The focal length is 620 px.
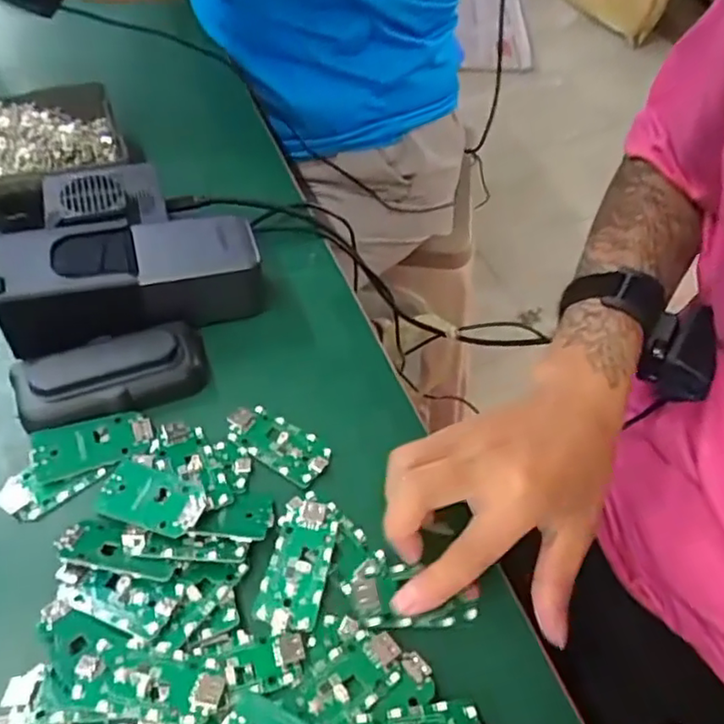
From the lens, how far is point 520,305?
1344 mm

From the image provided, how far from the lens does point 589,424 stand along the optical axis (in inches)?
12.93

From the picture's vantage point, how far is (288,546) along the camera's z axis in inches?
12.79

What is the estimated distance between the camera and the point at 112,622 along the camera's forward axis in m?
0.289

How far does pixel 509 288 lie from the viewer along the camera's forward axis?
1327 millimetres

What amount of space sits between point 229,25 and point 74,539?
1.681ft

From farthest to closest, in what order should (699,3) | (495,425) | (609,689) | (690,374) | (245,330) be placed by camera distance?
(699,3) > (609,689) > (245,330) > (690,374) > (495,425)

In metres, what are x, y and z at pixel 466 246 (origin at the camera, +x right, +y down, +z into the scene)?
(0.141, -0.156, 0.836)

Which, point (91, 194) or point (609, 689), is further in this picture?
point (609, 689)

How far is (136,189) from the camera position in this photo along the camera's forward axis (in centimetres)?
42.5

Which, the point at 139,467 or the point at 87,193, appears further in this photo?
the point at 87,193

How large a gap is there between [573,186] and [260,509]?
4.778 feet

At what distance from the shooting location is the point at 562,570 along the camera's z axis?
1.031ft

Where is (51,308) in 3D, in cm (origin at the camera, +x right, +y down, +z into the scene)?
(-18.1, -3.1, 35.9)

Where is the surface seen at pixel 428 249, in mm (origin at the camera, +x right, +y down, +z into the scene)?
(88, -150, 819)

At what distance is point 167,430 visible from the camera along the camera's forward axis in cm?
36.1

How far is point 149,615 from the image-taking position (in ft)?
0.951

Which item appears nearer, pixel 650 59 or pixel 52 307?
pixel 52 307

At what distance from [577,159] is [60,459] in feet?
5.372

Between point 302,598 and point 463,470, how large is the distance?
4.06 inches

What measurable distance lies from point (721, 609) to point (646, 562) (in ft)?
0.153

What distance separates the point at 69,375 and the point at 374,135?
0.441m

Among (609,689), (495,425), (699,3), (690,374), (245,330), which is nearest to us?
(495,425)
